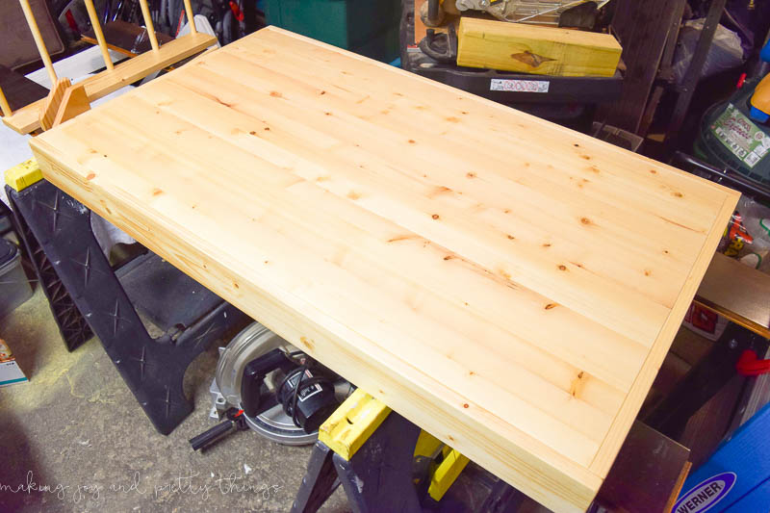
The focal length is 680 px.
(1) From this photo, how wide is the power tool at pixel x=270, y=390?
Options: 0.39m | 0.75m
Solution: 0.39m
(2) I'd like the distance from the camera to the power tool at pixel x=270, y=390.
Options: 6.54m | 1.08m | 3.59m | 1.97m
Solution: 1.97m
